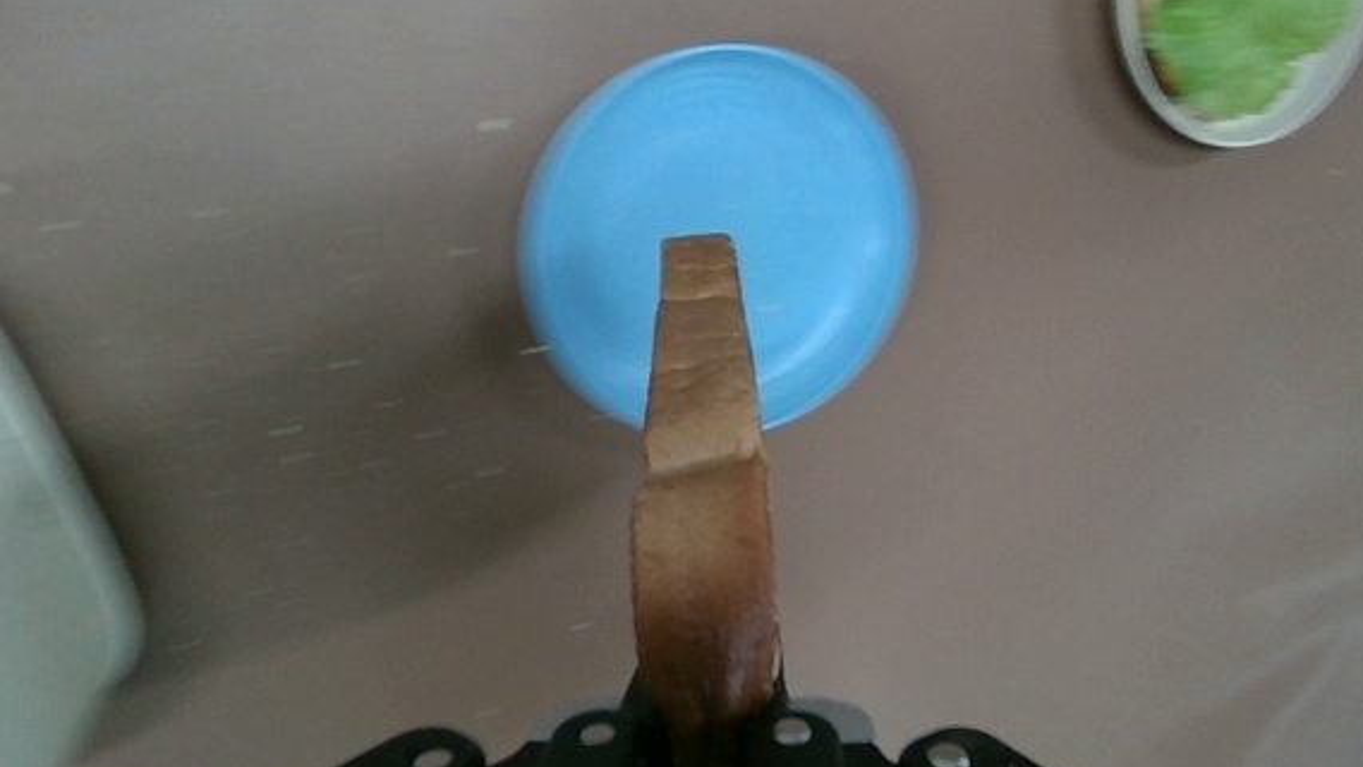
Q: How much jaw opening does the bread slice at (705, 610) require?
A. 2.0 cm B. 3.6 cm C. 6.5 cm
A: A
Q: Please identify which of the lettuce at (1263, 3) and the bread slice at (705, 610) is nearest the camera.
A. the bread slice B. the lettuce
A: A
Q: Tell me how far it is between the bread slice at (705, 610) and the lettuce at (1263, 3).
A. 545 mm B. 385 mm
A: A
